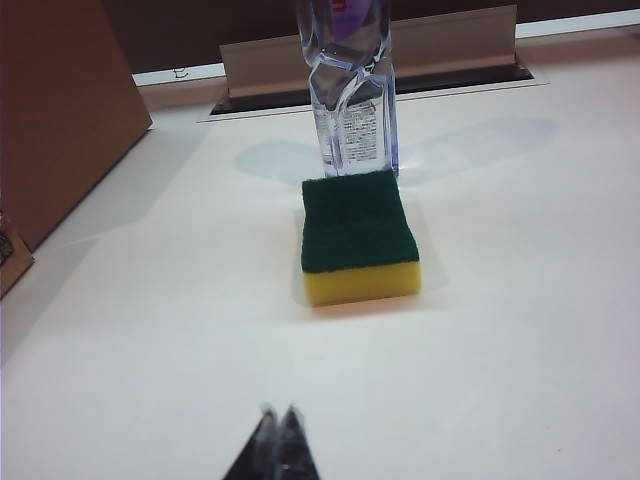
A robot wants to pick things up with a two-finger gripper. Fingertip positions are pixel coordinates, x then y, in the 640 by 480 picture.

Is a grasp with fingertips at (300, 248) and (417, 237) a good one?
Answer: Yes

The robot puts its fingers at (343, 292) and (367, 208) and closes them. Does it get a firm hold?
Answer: No

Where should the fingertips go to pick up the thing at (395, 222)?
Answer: [[293, 249], [421, 231]]

